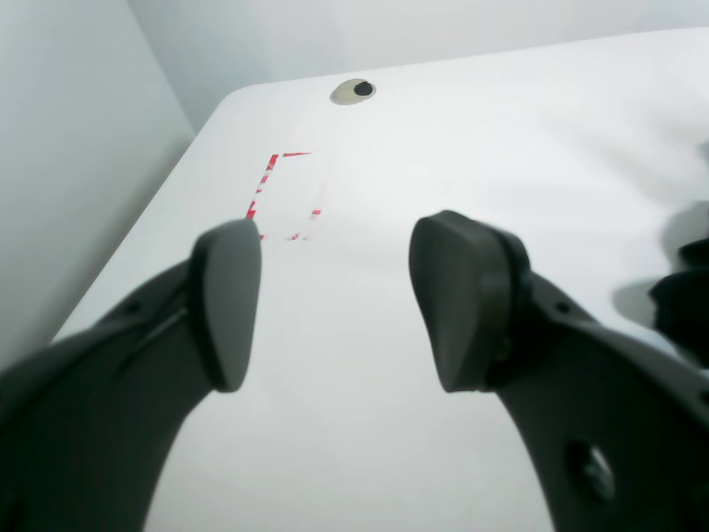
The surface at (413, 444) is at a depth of 246 millimetres.
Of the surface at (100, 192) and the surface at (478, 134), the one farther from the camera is the surface at (100, 192).
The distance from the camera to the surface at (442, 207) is 385 millimetres.
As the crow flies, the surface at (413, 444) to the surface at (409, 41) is 569 millimetres.
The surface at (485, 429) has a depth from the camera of 243 millimetres.
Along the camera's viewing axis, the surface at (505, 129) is 454 millimetres out.
